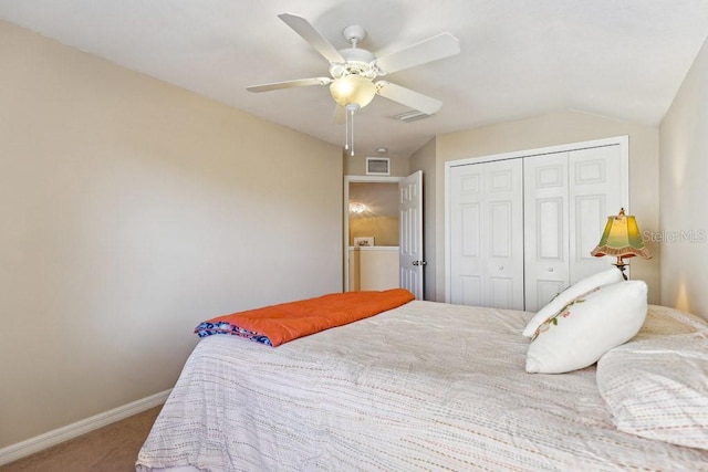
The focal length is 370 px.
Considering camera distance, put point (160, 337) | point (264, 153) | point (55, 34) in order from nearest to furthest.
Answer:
point (55, 34)
point (160, 337)
point (264, 153)

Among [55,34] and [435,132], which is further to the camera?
[435,132]

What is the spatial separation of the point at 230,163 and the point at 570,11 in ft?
8.52

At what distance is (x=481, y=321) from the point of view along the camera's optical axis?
6.95ft

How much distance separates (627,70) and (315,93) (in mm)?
2041

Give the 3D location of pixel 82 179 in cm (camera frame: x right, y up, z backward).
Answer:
(-168, 35, -229)

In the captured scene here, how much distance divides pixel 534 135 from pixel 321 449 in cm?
327

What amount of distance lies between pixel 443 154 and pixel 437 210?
610 millimetres

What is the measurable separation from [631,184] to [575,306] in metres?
2.29

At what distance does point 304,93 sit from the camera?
2.89 metres

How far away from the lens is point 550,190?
11.1 ft

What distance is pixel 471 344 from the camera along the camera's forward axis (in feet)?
5.52

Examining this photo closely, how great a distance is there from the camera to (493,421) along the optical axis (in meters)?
1.00

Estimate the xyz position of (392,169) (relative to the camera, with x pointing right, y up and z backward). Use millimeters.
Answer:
(510, 887, -4949)

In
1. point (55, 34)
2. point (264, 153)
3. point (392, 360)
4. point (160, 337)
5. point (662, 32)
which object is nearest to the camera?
point (392, 360)

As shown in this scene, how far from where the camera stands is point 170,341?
9.09 feet

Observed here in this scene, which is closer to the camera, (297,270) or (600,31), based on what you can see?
(600,31)

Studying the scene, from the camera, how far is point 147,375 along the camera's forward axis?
2631 millimetres

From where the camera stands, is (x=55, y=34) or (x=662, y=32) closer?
(x=662, y=32)

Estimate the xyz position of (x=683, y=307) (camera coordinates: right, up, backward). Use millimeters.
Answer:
(1909, -417, -2148)

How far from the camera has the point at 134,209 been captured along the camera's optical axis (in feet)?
8.37

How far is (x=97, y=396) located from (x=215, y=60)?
226cm

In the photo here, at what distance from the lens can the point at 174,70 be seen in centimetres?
252
